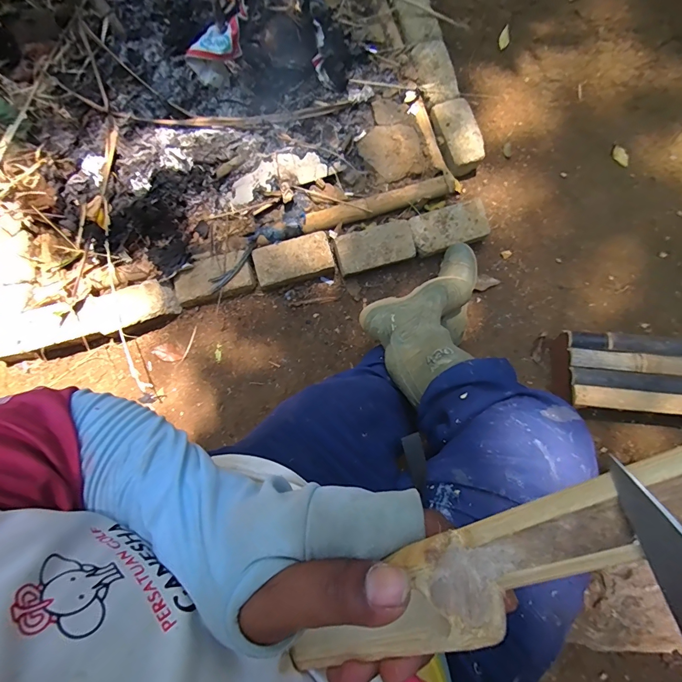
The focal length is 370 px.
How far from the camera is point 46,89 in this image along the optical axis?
1309 millimetres

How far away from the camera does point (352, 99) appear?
3.777 feet

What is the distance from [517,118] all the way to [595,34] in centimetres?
44.2

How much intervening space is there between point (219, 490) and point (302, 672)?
4.18 inches

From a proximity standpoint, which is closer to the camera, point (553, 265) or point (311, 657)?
point (311, 657)

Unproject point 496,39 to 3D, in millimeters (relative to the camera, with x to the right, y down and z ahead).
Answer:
(544, -1052, 1286)

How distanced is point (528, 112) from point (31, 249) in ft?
5.418

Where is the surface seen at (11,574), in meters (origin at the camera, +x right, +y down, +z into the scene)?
(-0.137, 0.097, 0.154)

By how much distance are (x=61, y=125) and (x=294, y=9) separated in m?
0.894

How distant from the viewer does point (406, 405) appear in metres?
0.629

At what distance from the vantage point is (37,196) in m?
1.127

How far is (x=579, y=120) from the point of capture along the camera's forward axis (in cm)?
120.6

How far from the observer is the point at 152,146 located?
116.8 centimetres

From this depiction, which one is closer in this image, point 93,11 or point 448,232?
point 448,232

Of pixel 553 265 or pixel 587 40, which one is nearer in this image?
pixel 553 265

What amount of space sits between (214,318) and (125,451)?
0.847m

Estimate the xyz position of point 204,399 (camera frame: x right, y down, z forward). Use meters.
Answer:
(-0.382, 0.164, 1.031)

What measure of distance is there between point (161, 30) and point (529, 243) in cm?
143.0

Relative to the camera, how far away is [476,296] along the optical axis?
3.498ft

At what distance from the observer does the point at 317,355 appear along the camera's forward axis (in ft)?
3.412

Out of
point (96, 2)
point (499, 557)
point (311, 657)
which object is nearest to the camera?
point (499, 557)

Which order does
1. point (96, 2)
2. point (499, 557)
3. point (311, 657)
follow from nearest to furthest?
point (499, 557) → point (311, 657) → point (96, 2)

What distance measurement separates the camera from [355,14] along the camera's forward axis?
47.73 inches
